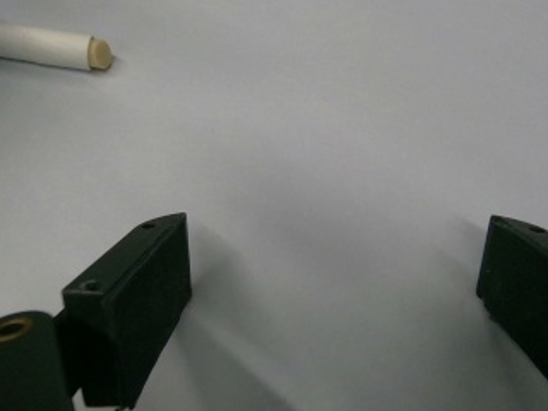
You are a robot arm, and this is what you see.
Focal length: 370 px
**Which is at a greater distance from the camera, the point at [112, 221] or the point at [297, 357]?**
point at [112, 221]

**How far is the point at [300, 315] from me, looking through this camera, in centimeters?**
9.7

**Is the point at [348, 379] out past 6 centimetres from the camera? (yes/no)**
yes

**Is it the case that the point at [440, 50] lies farther from the camera than the point at [232, 298]? (yes/no)**
yes

**22 centimetres — is the point at [526, 72] closer than that to the camera? (yes/no)**
yes

**Please give distance of the point at [300, 315] from the point at [348, 379]. I need it in centimeters.**
1.9

**what's the real distance the point at [297, 357] to the point at [232, 298]
I need it in centimeters.**
2.3

